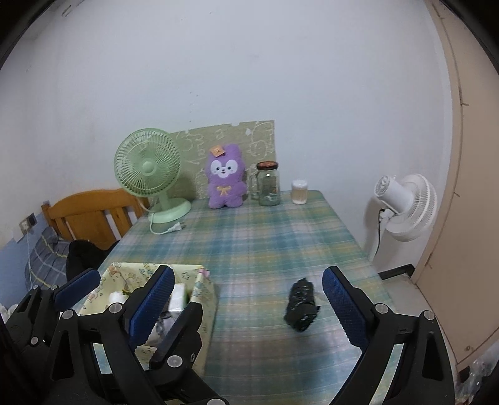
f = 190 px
What's the z-distance of the purple plush toy located at (224, 170) from the camera?
A: 31.1 centimeters
B: 62.9 centimeters
B
Hey, how wide's the purple plush toy located at (224, 170)?
A: 90.0 centimeters
B: 12.2 centimeters
C: 23.7 centimeters
D: 46.2 centimeters
B
What is the distance between the camera and the green desk fan located at (148, 156)?
A: 12.8 centimeters
B: 6.6 centimeters
C: 48.3 centimeters
D: 24.9 centimeters
C
